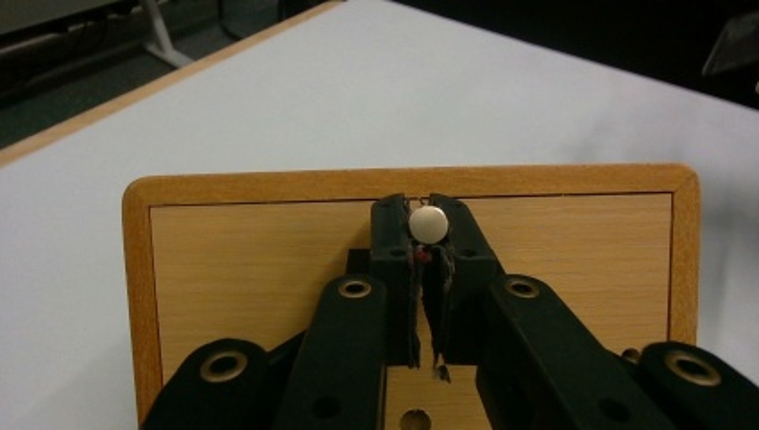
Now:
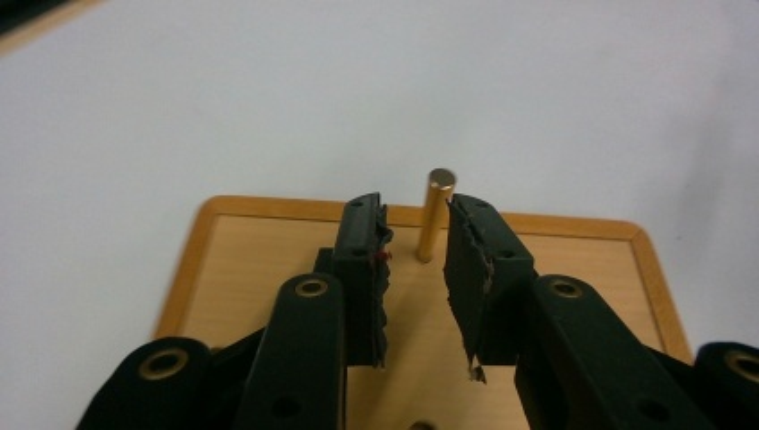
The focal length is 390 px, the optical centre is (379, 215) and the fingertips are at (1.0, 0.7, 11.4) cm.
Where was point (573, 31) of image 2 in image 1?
[515, 86]
